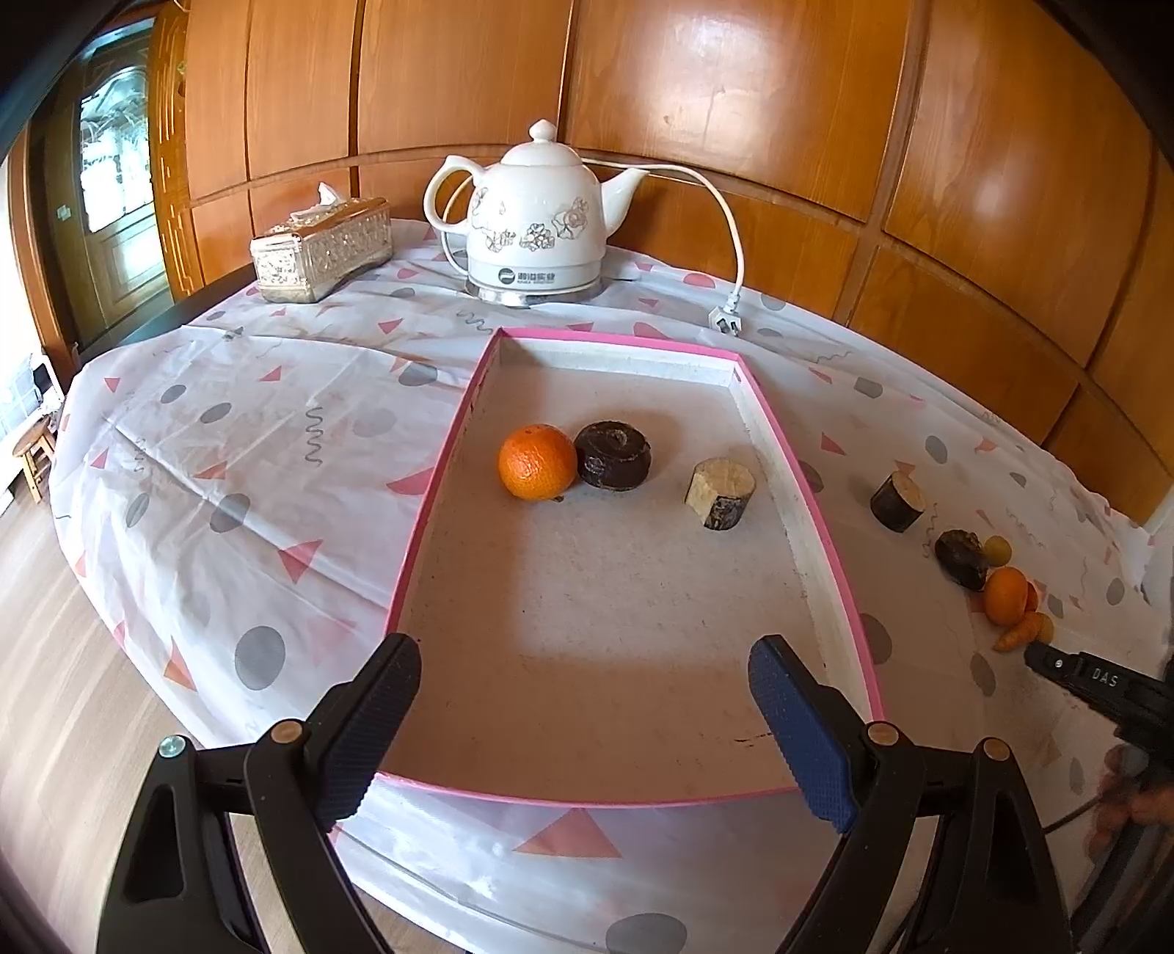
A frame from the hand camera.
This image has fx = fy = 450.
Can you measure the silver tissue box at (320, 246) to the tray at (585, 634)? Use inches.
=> ~20.3 inches
